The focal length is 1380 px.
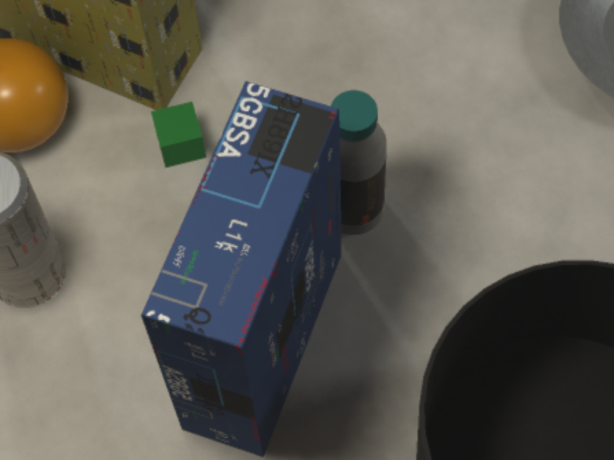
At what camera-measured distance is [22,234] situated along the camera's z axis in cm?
87.2

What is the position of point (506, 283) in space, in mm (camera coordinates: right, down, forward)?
(121, 33, 838)

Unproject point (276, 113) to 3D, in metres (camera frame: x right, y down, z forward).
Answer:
(-0.017, -0.067, 0.793)

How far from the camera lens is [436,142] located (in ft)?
3.315

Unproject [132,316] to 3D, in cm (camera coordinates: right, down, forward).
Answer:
(-12.0, 6.0, 95.7)

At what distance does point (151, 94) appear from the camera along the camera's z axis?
1.008 metres

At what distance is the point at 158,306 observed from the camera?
742 mm

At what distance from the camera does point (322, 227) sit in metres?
0.858

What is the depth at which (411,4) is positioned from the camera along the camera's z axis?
1064mm

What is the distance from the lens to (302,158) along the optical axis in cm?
77.9

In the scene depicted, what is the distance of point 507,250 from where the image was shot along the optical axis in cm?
97.0

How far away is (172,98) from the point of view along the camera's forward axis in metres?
1.032
